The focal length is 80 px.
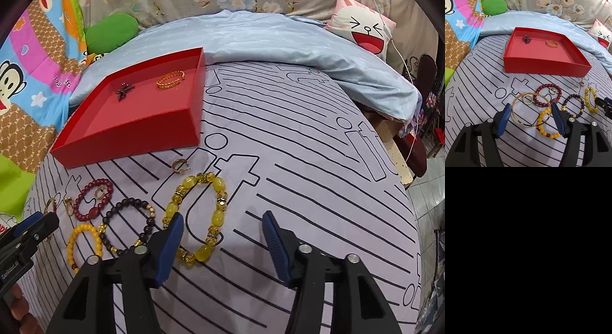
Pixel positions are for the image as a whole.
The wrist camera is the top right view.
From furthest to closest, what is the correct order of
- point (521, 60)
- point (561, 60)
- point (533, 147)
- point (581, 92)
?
point (561, 60) → point (581, 92) → point (521, 60) → point (533, 147)

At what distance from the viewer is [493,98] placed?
156 mm

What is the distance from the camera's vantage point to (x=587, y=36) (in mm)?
569

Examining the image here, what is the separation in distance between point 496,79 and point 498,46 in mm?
160

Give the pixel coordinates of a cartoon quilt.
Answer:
(447, 29)

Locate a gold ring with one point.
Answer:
(527,99)

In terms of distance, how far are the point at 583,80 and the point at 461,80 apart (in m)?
0.357

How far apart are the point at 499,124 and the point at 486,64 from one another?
193 mm

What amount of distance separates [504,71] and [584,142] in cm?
26.0

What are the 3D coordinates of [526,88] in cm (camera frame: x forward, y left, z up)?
(18.0, 0.5, -1.0)

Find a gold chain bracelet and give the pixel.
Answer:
(552,43)

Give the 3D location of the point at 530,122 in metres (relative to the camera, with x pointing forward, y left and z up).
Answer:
(0.139, -0.004, -0.071)

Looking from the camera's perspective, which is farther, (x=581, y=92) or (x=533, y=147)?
(x=581, y=92)

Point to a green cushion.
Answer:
(494, 5)

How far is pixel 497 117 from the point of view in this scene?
78 millimetres

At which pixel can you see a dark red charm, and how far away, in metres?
[526,39], 0.300 metres

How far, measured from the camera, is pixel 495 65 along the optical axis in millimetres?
210

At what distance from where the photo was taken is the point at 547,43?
1.025 ft

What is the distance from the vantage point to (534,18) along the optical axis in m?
0.524

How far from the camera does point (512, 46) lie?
0.894 feet

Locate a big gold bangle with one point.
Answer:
(516, 115)

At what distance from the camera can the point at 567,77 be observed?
0.213m

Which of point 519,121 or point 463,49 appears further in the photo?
point 463,49
